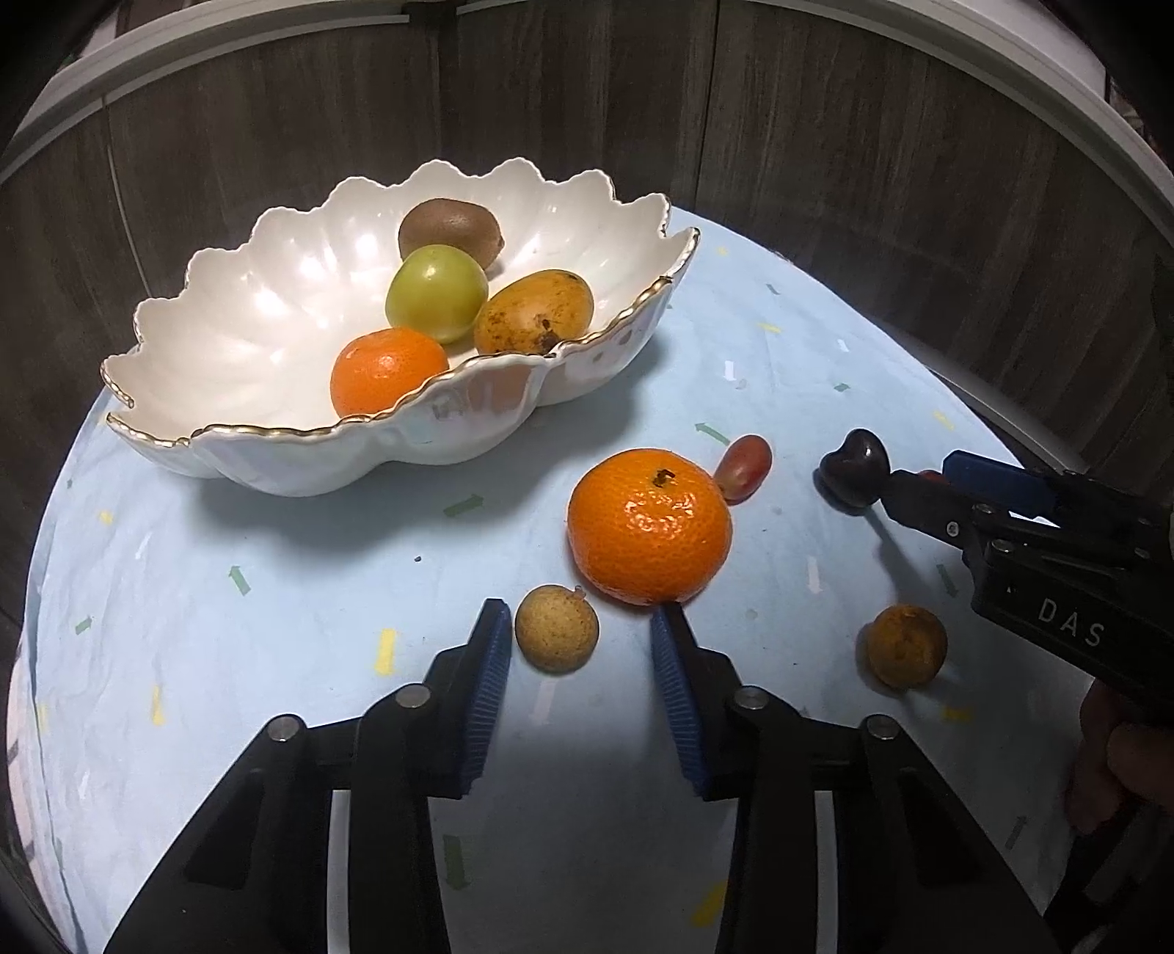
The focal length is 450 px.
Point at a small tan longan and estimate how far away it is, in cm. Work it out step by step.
Position in the image: (557, 627)
Edges: (536, 588), (577, 669)
Size in the image = sqrt((577 - 536)**2 + (669 - 588)**2) = 91 px
True size ~ 2.4 cm
Distance = focal length * true size / size in the image = 450 * 2.4 / 91 = 11.9 cm
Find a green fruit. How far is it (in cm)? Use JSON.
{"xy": [436, 293], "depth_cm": 16.9}
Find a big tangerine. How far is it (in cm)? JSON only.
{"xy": [650, 525], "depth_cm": 10.9}
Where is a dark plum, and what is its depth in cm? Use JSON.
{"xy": [852, 470], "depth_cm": 14.3}
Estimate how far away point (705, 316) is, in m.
0.24
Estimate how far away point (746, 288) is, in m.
0.27
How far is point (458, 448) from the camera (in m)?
0.12
